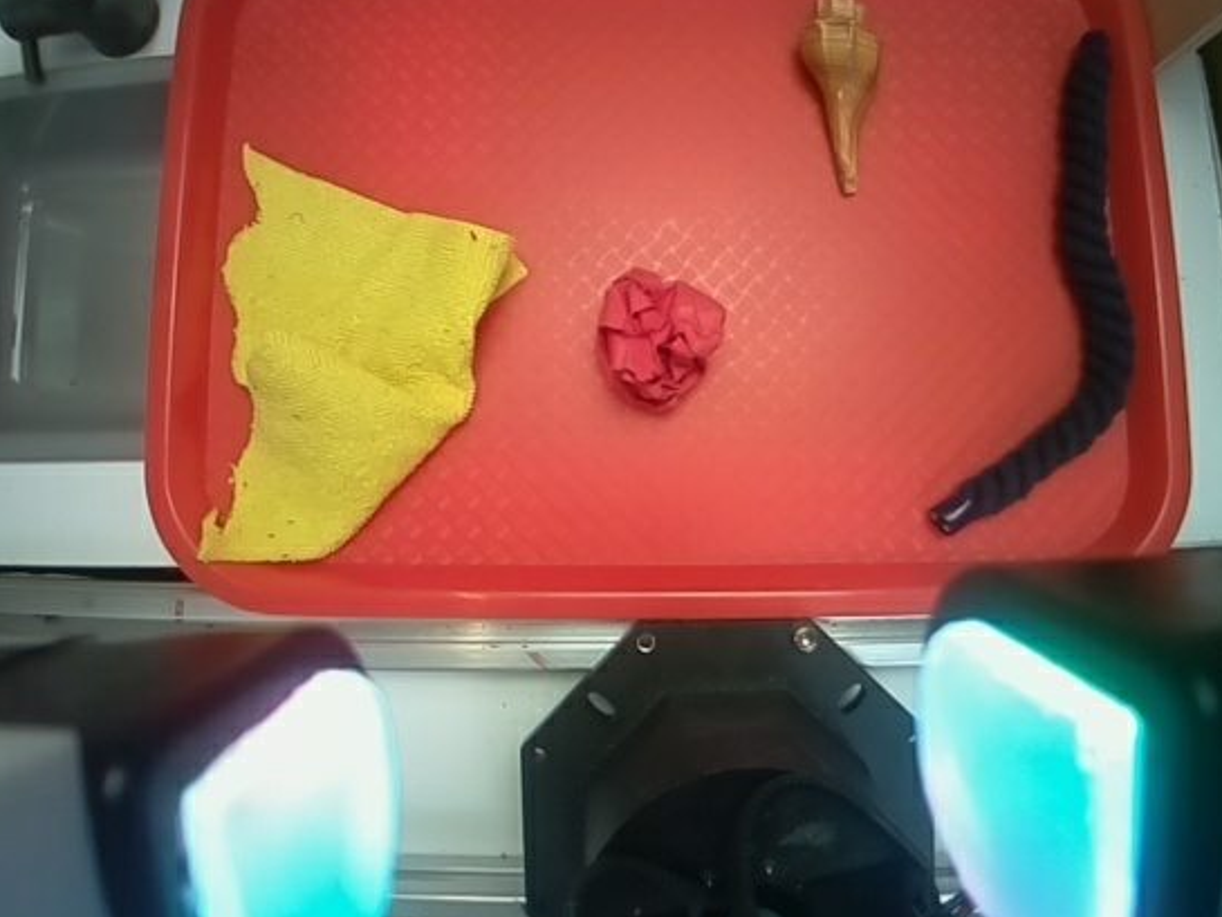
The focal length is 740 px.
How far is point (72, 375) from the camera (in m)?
0.30
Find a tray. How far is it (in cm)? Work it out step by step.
Position in the image: (651, 586)
Edges: (158, 251), (1171, 251)
Size in the image = 1171 - 158 = 1013 px
Physical size ~ 40.8 cm
Depth = focal length * physical size / size in the image = 740 * 40.8 / 1013 = 29.8 cm
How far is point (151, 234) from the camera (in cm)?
30.5
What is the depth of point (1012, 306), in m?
0.30
